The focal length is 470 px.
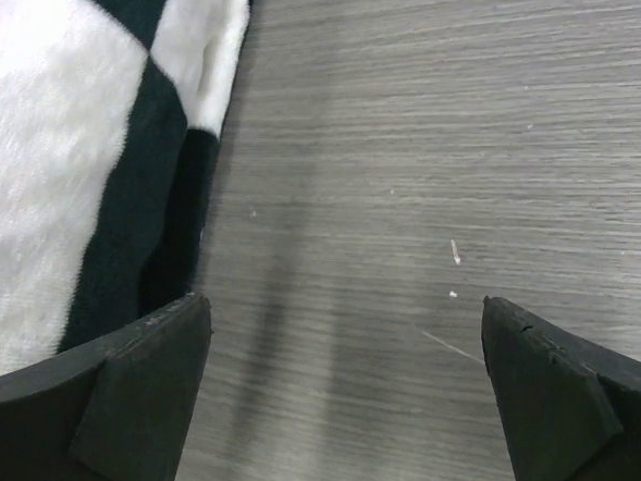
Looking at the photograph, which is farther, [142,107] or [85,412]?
[142,107]

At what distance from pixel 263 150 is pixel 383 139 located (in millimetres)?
63

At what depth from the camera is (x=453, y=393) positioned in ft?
0.577

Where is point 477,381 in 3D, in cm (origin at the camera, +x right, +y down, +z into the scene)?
(6.0, 5.4, 17.4)

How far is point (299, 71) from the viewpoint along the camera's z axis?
0.251m

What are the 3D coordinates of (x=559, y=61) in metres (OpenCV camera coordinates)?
(0.104, -0.078, 0.198)

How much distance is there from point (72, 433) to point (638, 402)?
0.291 ft

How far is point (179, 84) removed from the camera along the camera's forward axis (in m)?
0.200

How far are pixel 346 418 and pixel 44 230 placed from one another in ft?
0.416

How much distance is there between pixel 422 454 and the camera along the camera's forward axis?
174 mm

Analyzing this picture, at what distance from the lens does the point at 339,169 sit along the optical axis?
22.4 centimetres

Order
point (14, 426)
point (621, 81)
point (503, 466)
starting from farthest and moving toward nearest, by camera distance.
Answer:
point (621, 81)
point (503, 466)
point (14, 426)

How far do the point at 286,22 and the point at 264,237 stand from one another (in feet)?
0.412

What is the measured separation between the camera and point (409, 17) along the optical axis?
0.234m

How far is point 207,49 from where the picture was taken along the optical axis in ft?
0.803

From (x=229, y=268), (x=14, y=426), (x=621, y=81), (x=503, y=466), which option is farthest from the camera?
(x=229, y=268)

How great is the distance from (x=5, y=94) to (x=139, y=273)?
3.17 inches

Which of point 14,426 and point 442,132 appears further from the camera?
point 442,132

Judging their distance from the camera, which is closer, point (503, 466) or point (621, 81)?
point (503, 466)

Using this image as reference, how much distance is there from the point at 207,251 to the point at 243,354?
0.056 metres

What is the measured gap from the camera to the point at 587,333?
0.164m

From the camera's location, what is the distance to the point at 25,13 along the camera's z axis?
5.24 inches

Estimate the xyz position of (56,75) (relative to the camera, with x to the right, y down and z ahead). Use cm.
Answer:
(-7.6, -4.7, 14.1)
